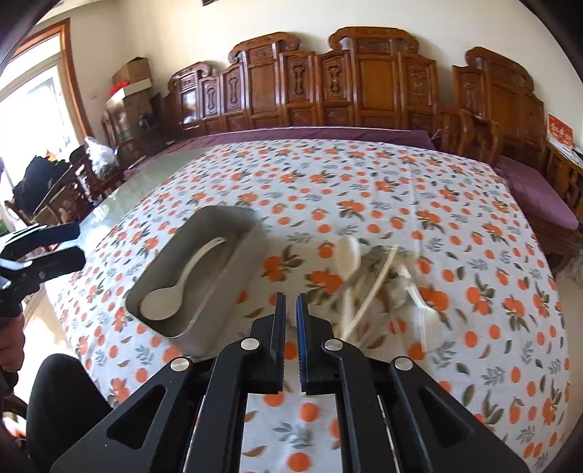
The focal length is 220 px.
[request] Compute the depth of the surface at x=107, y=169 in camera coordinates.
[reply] The surface at x=107, y=169 lies at roughly 132.7 centimeters from the camera.
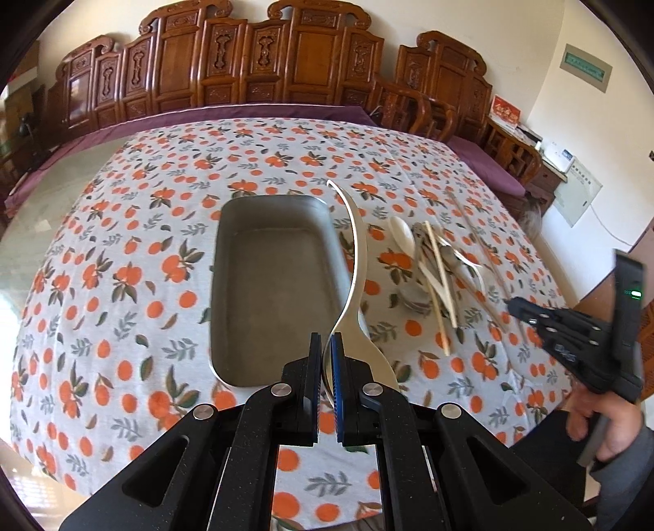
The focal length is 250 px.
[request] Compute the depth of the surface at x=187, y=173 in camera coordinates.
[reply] The surface at x=187, y=173 lies at roughly 37.3 centimeters from the camera.
